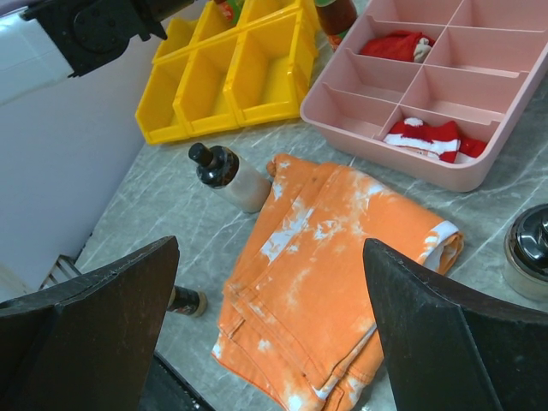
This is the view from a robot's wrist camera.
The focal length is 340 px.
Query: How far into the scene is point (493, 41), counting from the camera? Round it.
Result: 39 centimeters.
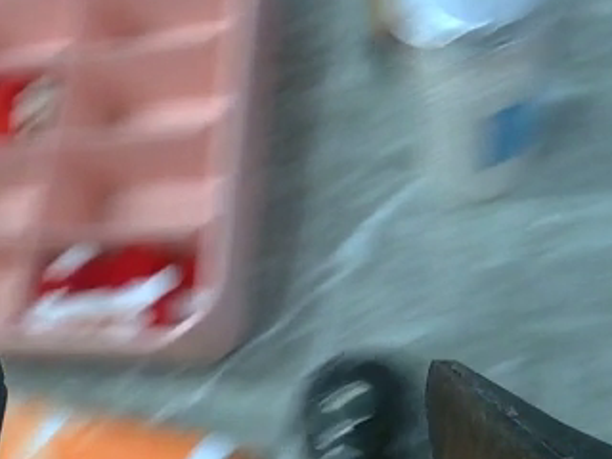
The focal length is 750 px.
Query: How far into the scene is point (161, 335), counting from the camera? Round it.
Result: 34 centimeters.
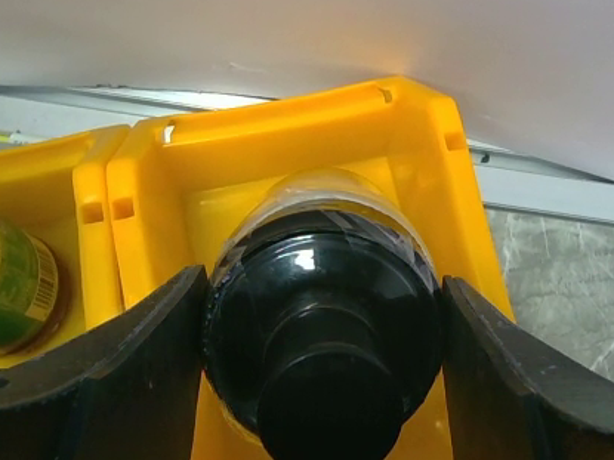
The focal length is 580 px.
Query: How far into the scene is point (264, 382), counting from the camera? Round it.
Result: 10 centimeters.
